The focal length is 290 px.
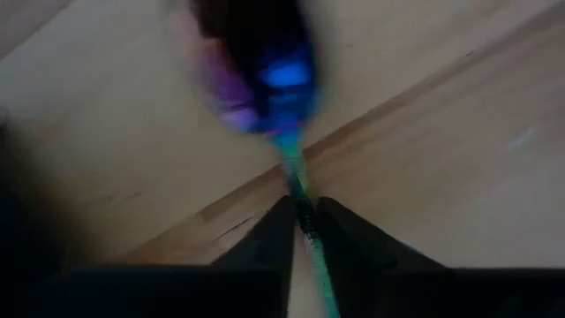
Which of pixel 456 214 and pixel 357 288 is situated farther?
pixel 456 214

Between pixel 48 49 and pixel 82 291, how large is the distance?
0.351ft

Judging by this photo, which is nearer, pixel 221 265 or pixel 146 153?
pixel 221 265

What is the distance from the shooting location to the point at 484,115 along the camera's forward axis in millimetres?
96

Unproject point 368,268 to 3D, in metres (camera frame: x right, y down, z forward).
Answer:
(0.018, 0.023, 0.060)

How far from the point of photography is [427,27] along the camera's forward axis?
93 mm

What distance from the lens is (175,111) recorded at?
0.103 m

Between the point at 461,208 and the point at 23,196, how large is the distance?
0.167m

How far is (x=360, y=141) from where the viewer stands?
0.101 m

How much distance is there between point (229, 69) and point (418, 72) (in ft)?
0.205

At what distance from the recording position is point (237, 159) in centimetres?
10.5

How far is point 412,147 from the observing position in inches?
3.93

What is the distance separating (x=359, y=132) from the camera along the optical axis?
0.100m

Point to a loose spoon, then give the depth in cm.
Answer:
[282,115], 8.8 cm

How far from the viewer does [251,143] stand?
10.3cm

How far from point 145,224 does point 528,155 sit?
0.466ft

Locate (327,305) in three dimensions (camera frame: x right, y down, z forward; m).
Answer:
(0.017, 0.056, 0.112)

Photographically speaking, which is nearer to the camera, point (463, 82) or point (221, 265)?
point (221, 265)
